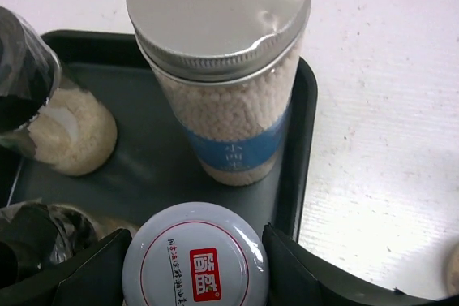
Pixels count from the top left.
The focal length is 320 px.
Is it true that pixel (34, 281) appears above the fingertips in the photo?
no
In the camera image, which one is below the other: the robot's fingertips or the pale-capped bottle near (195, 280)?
the pale-capped bottle near (195, 280)
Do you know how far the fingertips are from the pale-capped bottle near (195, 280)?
26 mm
